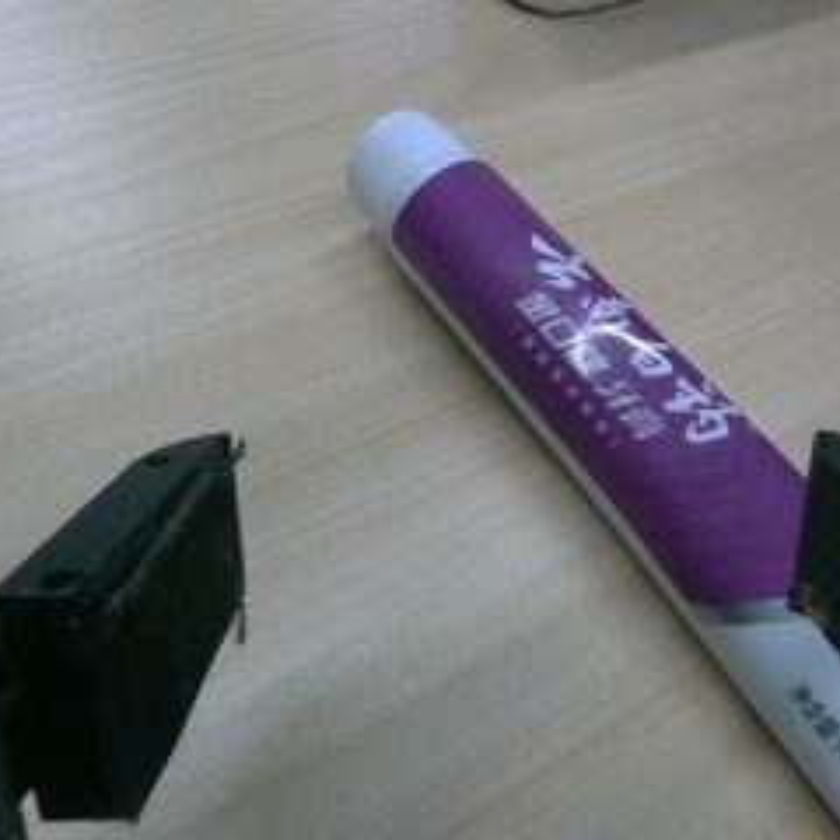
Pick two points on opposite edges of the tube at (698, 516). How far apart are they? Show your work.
Actual size ≈ 3.2 cm
Endpoints: (646, 567), (772, 445)
Apparent size = sqrt((772 - 646)^2 + (567 - 445)^2) = 175 px
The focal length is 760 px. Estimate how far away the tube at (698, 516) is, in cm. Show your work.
Depth = focal length * actual size / apparent size = 760 * 3.2 / 175 = 13.9 cm
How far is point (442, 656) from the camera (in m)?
0.13
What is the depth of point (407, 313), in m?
0.18
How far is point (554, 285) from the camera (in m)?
0.15
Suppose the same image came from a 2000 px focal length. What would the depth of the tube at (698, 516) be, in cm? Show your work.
Depth = focal length * actual size / apparent size = 2000 * 3.2 / 175 = 36.6 cm
